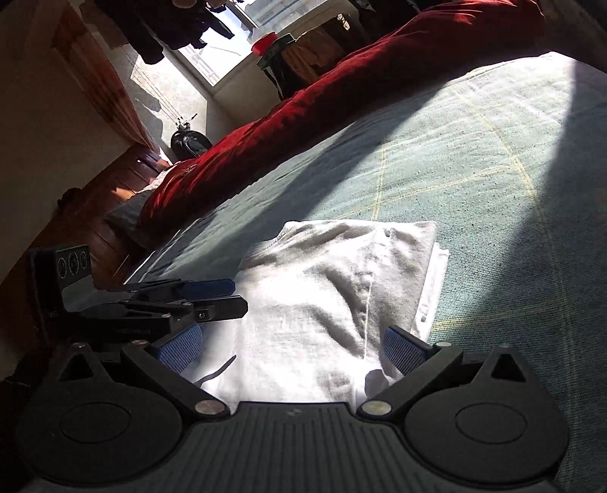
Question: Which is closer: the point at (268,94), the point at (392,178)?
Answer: the point at (392,178)

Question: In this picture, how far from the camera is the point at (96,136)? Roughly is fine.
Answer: around 1.5 m

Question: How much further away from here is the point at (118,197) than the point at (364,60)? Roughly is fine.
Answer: around 0.9 m

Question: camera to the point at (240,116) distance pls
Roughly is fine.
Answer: around 2.5 m

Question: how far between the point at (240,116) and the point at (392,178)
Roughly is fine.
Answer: around 2.6 m

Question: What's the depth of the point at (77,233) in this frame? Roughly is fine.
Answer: around 1.2 m

